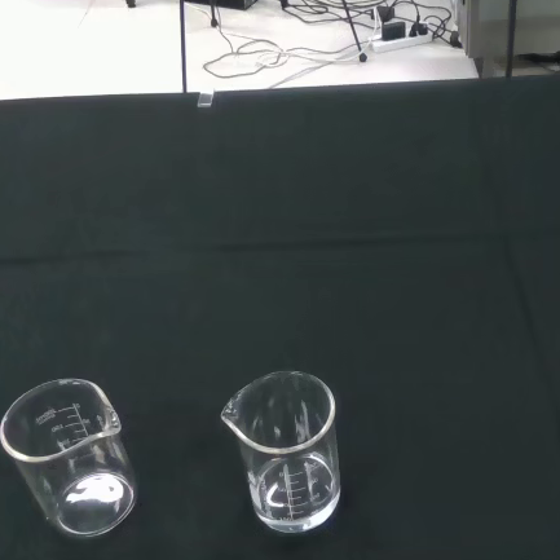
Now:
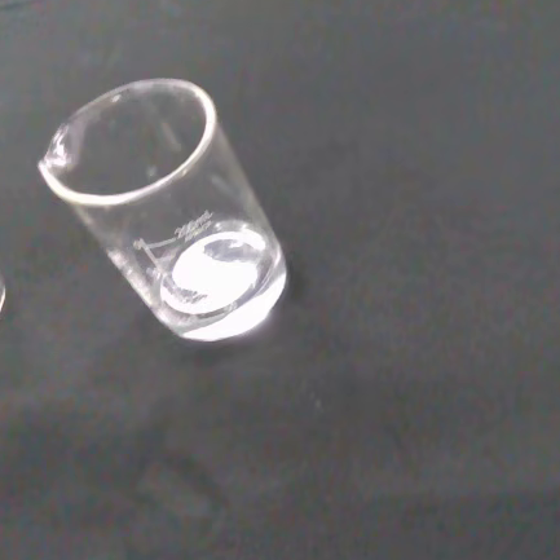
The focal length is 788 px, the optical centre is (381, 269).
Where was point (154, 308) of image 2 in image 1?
[259, 510]
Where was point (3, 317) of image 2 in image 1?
[138, 506]
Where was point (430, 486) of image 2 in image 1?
out of view
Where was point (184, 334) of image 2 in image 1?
[274, 527]
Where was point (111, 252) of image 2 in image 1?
[249, 473]
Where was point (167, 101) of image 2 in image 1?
[293, 383]
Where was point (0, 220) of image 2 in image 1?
[124, 431]
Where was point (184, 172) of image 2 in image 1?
[317, 439]
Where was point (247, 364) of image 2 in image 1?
[318, 551]
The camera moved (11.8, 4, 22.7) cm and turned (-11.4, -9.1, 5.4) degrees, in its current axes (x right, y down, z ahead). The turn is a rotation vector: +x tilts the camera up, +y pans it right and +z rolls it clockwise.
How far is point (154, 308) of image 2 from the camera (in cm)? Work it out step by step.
Same point in image 1: (259, 510)
Lens distortion: small
With the camera's turn undone = (259, 510) rotated by (11.4, 9.1, -5.4) degrees = (402, 349)
Shift in x = 402 - 154 = 248 px
Pixels from centre = 402 - 381 = 21 px
Depth = (focal length * move right - pixels from centre * move ahead) / shift = (788 * 11.8 - 21 * 22.7) / 248 = (9298.4 - 476.7) / 248 = 8821.7 / 248 = 35.6 cm
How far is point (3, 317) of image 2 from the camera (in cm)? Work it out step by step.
Same point in image 1: (138, 506)
Lens distortion: small
With the camera's turn undone = (138, 506) rotated by (11.4, 9.1, -5.4) degrees = (291, 352)
Shift in x = 291 - 3 = 288 px
Pixels from centre = 291 - 381 = -90 px
Depth = (focal length * move right - pixels from centre * move ahead) / shift = (788 * 11.8 - (-90) * 22.7) / 288 = (9298.4 - (-2043)) / 288 = 11341.4 / 288 = 39.4 cm
